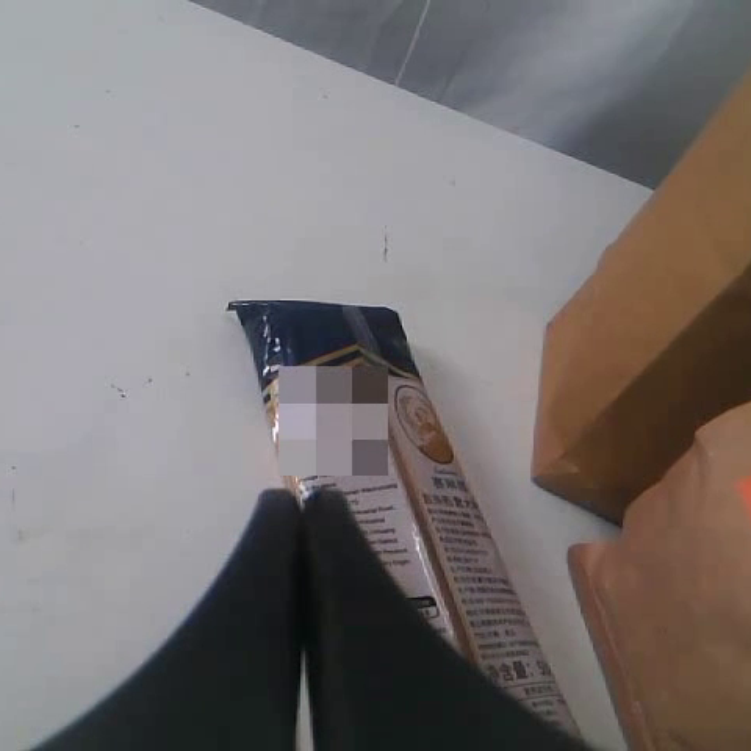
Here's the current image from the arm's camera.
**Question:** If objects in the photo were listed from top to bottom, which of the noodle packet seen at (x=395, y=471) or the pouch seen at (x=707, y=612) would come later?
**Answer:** The pouch.

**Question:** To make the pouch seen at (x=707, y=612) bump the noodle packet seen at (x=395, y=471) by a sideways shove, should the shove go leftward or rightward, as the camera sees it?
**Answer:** Leftward.

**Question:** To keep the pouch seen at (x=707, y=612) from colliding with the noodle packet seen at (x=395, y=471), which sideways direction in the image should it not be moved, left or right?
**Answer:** Left.

